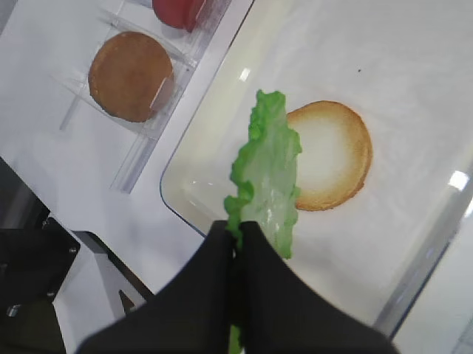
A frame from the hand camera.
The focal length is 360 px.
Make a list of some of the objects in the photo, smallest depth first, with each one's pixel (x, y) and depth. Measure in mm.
- round bread slice: [334, 162]; 299 mm
- white tray: [404, 66]; 303 mm
- round bread slice: [126, 74]; 371 mm
- clear plastic holder: [185, 56]; 427 mm

